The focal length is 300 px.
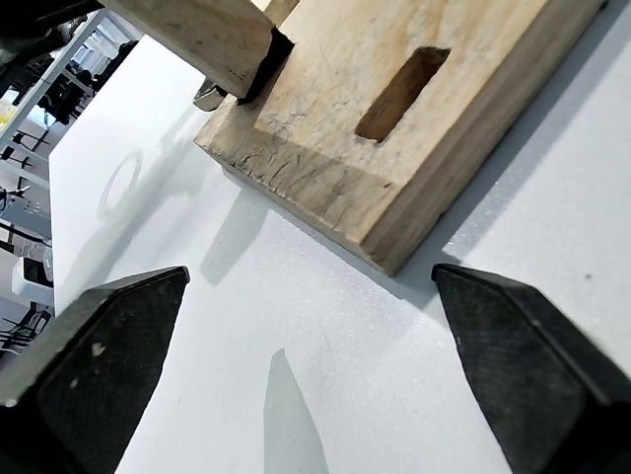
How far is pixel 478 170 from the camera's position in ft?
0.34

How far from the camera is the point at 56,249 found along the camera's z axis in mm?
327

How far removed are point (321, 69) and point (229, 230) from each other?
94 millimetres

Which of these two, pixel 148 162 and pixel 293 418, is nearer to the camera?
pixel 293 418

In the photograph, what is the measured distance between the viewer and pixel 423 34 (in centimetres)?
10.6

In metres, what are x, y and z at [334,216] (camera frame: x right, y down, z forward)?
(0.007, -0.013, 0.099)

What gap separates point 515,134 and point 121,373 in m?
0.13

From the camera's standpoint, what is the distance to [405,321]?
3.83 inches

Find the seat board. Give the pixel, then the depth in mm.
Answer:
[434,118], 90 mm

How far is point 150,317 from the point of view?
7.8 centimetres

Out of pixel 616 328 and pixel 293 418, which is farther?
pixel 293 418

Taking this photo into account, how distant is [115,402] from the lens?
64mm

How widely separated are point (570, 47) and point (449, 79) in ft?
0.16

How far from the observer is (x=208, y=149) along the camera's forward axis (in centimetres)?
17.6

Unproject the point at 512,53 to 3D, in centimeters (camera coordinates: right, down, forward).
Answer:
(5.7, -5.8, 8.6)

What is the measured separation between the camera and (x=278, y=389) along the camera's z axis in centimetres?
11.4

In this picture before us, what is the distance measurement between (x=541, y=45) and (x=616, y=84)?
26 mm

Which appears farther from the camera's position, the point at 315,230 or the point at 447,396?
the point at 315,230
